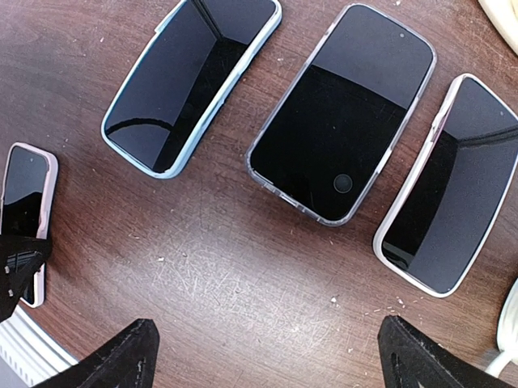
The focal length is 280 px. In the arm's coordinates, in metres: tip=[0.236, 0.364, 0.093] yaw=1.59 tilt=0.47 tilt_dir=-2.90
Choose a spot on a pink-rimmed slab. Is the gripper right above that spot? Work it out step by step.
Pink-rimmed slab: pixel (24, 182)
Going straight down, the gripper lands at: (281, 280)
Gap right in the picture ≈ -0.227 m
Gap up in the picture ≈ 0.071 m
Picture right, in the arm's axes = (cos(yaw), sin(yaw)) = (cos(1.59), sin(1.59)) = (-0.019, 1.000)
Picture up, in the arm's axes = (-sin(yaw), cos(yaw)) = (-1.000, -0.019)
Move = gap right × picture right + gap up × picture up = -0.227 × (-0.019, 1.000) + 0.071 × (-1.000, -0.019) = (-0.067, -0.228) m
Target = tip + move = (0.236, 0.364) + (-0.067, -0.228) = (0.169, 0.136) m
Distance to move = √((-0.067)² + (-0.228)²) = 0.238 m
Lined up (within 0.02 m)? 0.238 ≥ 0.02, so no
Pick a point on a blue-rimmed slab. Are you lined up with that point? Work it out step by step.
Blue-rimmed slab: pixel (190, 81)
Going straight down, the gripper lands at: (281, 280)
Gap right in the picture ≈ -0.055 m
Gap up in the picture ≈ 0.132 m
Picture right, in the arm's axes = (cos(yaw), sin(yaw)) = (cos(1.59), sin(1.59)) = (-0.019, 1.000)
Picture up, in the arm's axes = (-sin(yaw), cos(yaw)) = (-1.000, -0.019)
Move = gap right × picture right + gap up × picture up = -0.055 × (-0.019, 1.000) + 0.132 × (-1.000, -0.019) = (-0.131, -0.058) m
Target = tip + move = (0.236, 0.364) + (-0.131, -0.058) = (0.105, 0.306) m
Distance to move = √((-0.131)² + (-0.058)²) = 0.143 m
Lined up (within 0.02 m)? 0.143 ≥ 0.02, so no
